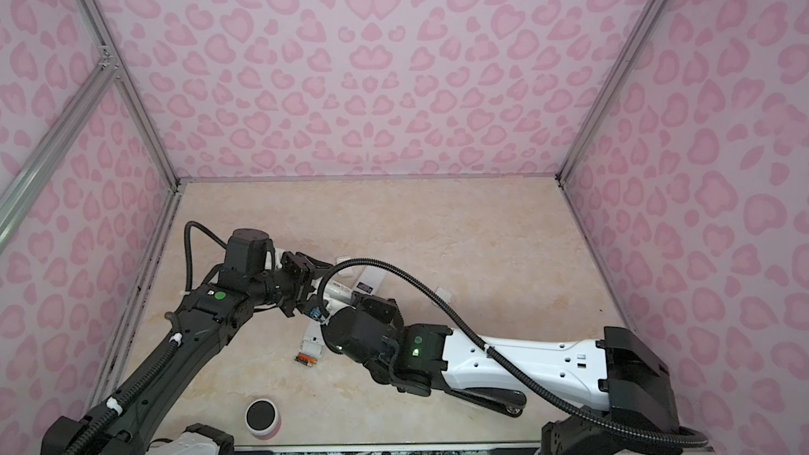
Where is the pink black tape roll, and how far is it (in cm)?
(262, 417), 76.6 cm
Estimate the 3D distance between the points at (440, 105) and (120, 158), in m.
0.820
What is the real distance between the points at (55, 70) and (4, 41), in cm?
11.1
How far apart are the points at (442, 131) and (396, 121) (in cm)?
13.7
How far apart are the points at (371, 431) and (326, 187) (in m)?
0.656
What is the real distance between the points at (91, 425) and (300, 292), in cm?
34.9
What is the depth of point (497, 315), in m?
0.950
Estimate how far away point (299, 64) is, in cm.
98.7
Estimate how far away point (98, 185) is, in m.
0.935
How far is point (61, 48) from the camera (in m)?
0.795
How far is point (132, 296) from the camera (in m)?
1.035
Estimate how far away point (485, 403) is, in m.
0.829
